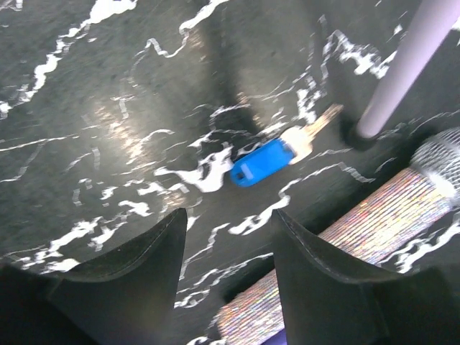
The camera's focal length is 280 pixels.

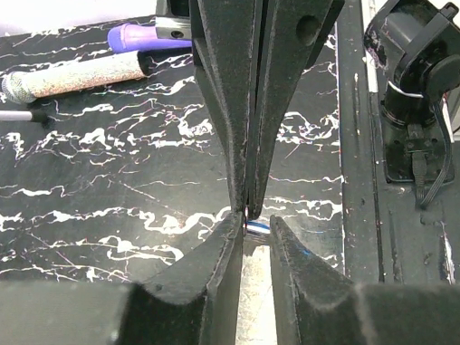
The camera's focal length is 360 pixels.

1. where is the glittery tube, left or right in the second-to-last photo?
right
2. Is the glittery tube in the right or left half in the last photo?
left
